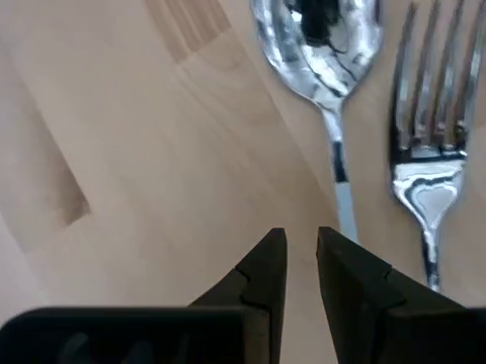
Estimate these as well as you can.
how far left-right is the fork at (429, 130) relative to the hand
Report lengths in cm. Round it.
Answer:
Best guess: 4cm to the right.
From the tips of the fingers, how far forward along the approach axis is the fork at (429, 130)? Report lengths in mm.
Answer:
The fork at (429, 130) is 12mm ahead.
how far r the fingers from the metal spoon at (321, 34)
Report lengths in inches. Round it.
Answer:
approx 3in
